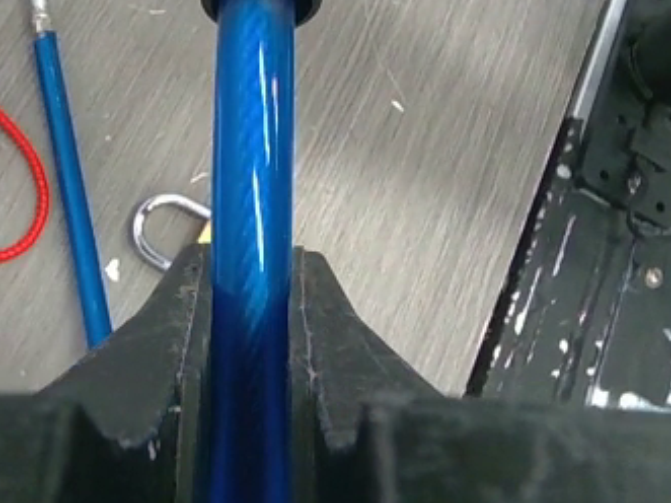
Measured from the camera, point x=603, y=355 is forty-seven centimetres away.
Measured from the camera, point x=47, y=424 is four centimetres away.
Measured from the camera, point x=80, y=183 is thirty-eight centimetres away.
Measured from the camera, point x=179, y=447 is eight centimetres away.
